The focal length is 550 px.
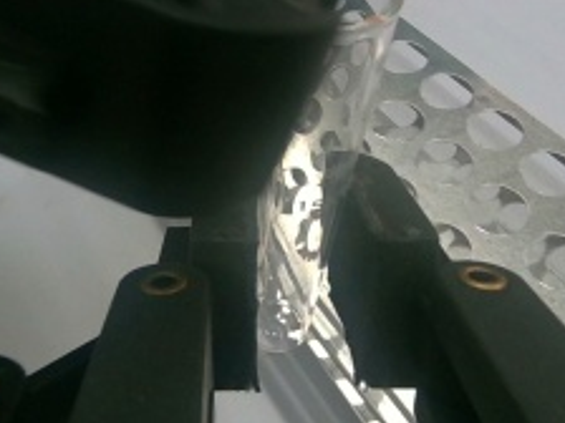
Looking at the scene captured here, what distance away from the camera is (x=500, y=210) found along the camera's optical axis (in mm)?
171

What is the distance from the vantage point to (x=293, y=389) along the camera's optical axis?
0.714 feet

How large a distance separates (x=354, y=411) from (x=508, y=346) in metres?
0.161

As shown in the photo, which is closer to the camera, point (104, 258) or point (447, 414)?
point (447, 414)

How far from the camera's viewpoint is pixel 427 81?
0.204 meters

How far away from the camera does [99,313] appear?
24.1 centimetres

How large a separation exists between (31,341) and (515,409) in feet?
0.747

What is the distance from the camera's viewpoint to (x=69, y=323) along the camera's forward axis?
0.784ft

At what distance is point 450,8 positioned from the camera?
33.9 cm

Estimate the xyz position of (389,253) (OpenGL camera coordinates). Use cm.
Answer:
(1.5, -0.6, -7.8)

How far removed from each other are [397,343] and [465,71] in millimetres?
151

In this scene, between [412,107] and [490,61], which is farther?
[490,61]

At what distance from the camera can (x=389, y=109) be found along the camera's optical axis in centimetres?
19.7

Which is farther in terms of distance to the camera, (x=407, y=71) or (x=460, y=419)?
(x=407, y=71)

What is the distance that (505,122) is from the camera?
0.191m

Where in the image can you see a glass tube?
(321,129)

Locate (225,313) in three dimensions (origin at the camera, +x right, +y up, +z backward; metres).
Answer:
(-0.008, -0.015, -0.079)

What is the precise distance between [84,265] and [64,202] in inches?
1.63
